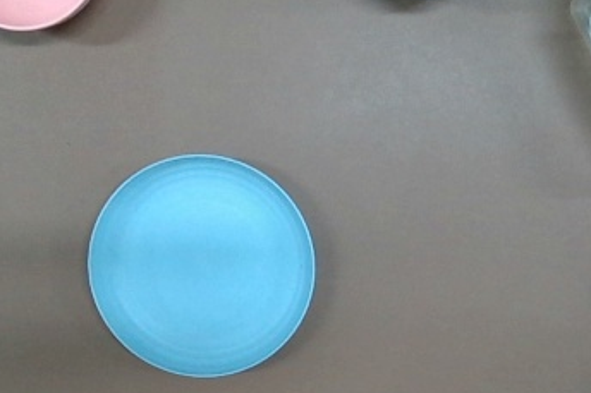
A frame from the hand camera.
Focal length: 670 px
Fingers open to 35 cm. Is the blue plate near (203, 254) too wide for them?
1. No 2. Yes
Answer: 1
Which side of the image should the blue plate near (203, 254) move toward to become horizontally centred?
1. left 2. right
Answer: 2
